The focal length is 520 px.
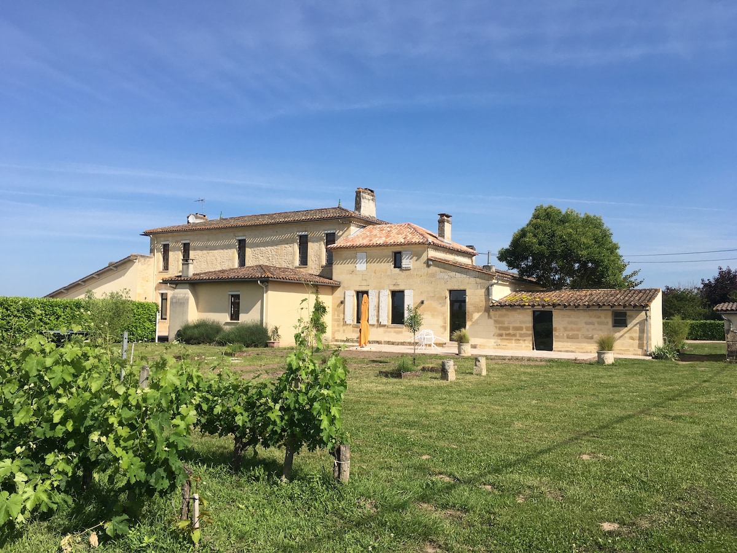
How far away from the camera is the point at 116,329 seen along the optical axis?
40.5ft

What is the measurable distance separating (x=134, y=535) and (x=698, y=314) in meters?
38.0

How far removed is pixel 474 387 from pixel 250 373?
201 inches

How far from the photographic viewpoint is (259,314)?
22.3 metres

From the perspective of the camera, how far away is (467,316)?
21.7 m

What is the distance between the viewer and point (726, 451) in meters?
5.86

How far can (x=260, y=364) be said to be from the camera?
1444cm

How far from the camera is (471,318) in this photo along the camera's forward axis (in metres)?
21.6

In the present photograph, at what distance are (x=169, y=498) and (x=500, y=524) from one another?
2.56m

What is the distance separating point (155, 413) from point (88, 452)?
0.58 meters

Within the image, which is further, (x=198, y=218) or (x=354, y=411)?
(x=198, y=218)

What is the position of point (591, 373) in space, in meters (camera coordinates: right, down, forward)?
(5.78, 2.52, 13.45)

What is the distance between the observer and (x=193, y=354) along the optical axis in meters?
12.2

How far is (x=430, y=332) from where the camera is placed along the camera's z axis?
22.0 meters

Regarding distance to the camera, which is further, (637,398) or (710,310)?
(710,310)

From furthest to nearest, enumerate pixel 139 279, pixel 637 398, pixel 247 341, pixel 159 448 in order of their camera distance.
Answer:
pixel 139 279 → pixel 247 341 → pixel 637 398 → pixel 159 448

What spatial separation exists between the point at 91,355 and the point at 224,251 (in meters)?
25.9

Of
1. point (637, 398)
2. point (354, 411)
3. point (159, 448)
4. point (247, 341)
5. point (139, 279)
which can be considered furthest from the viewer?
point (139, 279)

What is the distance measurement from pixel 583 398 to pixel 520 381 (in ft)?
7.97

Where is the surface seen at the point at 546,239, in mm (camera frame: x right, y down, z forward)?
(8929, -1835, 26078)

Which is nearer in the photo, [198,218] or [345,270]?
[345,270]

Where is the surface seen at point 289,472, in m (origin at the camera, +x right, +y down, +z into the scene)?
(-0.70, 1.74, 4.61)

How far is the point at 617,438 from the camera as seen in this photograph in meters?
6.50
